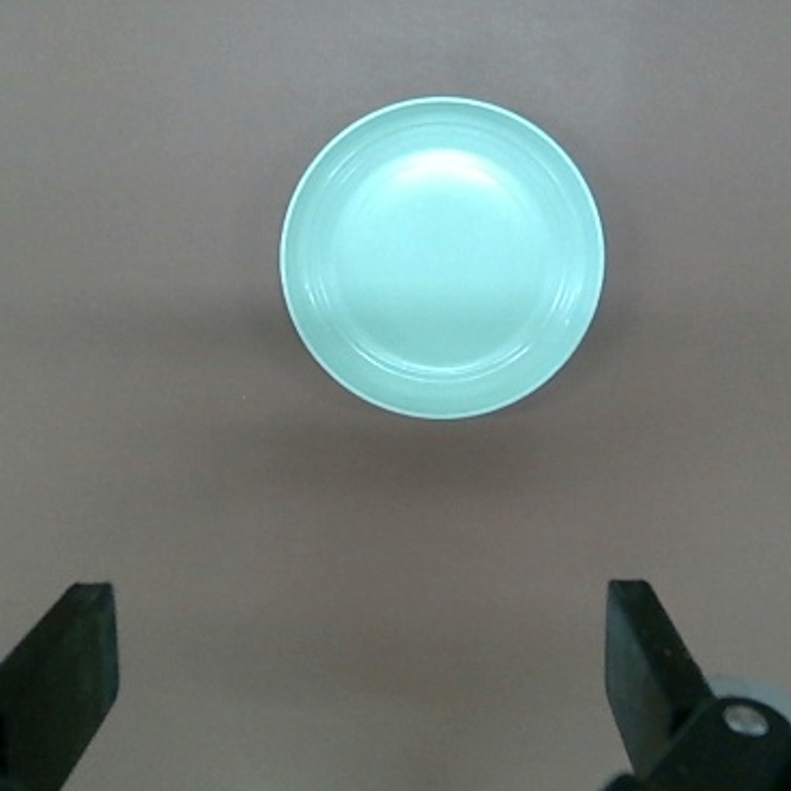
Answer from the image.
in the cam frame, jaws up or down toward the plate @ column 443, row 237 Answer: up
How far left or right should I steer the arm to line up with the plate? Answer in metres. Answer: 0.028 m to the right
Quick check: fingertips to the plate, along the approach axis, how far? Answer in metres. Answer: 0.369 m
